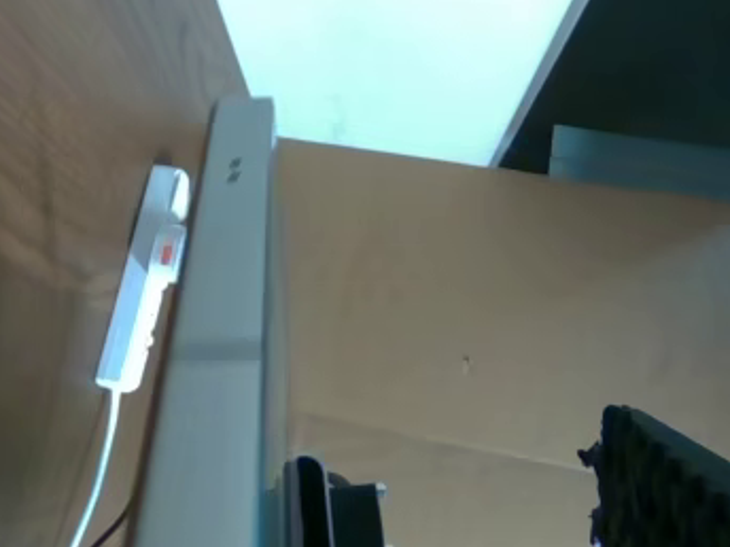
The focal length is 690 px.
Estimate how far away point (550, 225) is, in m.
0.991
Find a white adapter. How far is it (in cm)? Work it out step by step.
Position in the image: (160, 232)
Edges: (119, 392), (177, 168)
Size in the image = √((177 − 119)² + (392 − 168)²) = 231 px
True size ≈ 20.5 cm
Distance = focal length × true size / size in the image = 690 × 20.5 / 231 = 61.2 cm
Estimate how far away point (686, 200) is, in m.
0.979
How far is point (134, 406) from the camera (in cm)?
71.0
